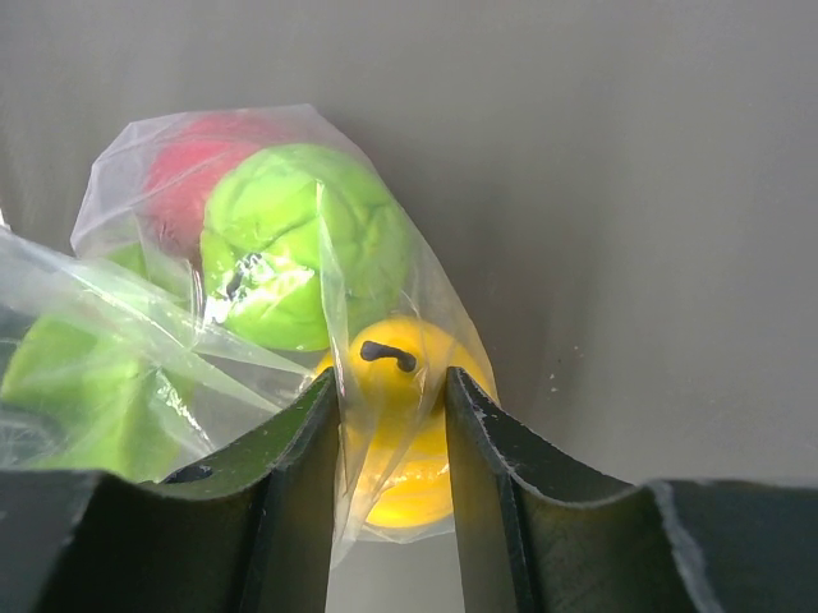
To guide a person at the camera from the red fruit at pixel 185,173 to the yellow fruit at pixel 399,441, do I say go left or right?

Right.

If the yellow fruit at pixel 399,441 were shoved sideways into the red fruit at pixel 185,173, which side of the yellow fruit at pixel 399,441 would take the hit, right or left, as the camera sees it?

Left.

